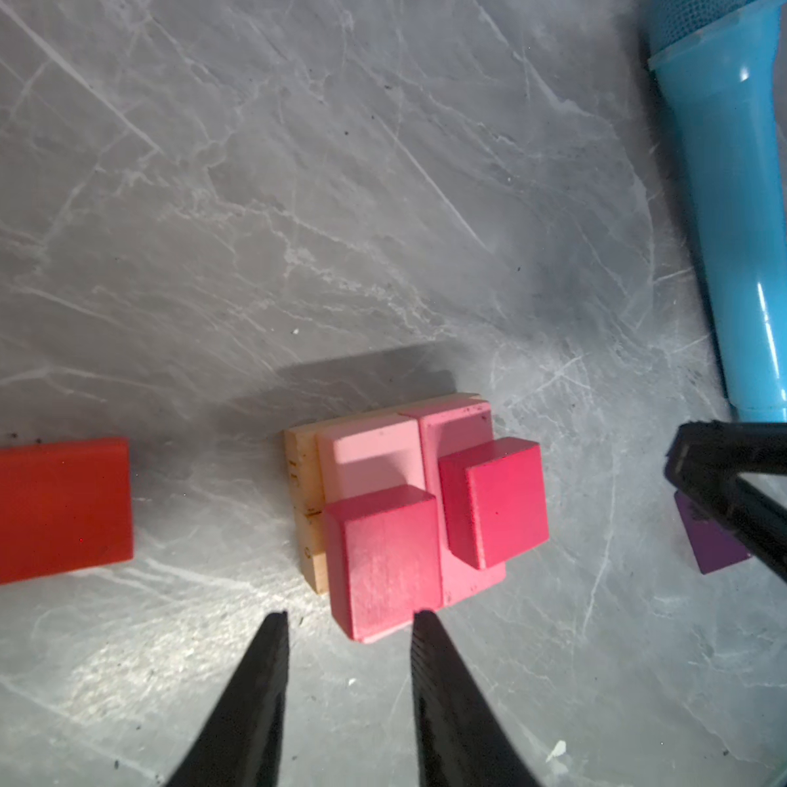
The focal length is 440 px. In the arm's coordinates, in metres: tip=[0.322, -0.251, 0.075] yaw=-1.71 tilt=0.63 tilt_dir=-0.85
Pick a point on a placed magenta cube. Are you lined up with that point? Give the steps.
Placed magenta cube: pixel (492, 477)
Where the gripper would land if it went straight down: (268, 545)
Gap right in the picture ~ 0.056 m
Gap up in the picture ~ 0.025 m
Picture right, in the arm's axes = (cos(yaw), sin(yaw)) = (cos(-1.71), sin(-1.71)) = (-0.139, -0.990)
Picture up, in the arm's axes = (-sin(yaw), cos(yaw)) = (0.990, -0.139)
Move = gap right * picture right + gap up * picture up = 0.056 * (-0.139, -0.990) + 0.025 * (0.990, -0.139) = (0.017, -0.059) m
Goal = tip + move = (0.322, -0.251) + (0.017, -0.059) = (0.339, -0.310) m
Length of the move = sqrt(0.017**2 + (-0.059)**2) = 0.061 m
Lined up (within 0.02 m)? 0.061 >= 0.02, so no
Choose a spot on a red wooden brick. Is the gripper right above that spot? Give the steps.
Red wooden brick: pixel (378, 526)
Where the gripper would land if it went straight down: (268, 545)
Gap right in the picture ~ 0.017 m
Gap up in the picture ~ 0.016 m
Picture right, in the arm's axes = (cos(yaw), sin(yaw)) = (cos(-1.71), sin(-1.71)) = (-0.139, -0.990)
Picture up, in the arm's axes = (-sin(yaw), cos(yaw)) = (0.990, -0.139)
Move = gap right * picture right + gap up * picture up = 0.017 * (-0.139, -0.990) + 0.016 * (0.990, -0.139) = (0.013, -0.019) m
Goal = tip + move = (0.322, -0.251) + (0.013, -0.019) = (0.335, -0.270) m
Length of the move = sqrt(0.013**2 + (-0.019)**2) = 0.023 m
Lined up (within 0.02 m)? 0.023 >= 0.02, so no
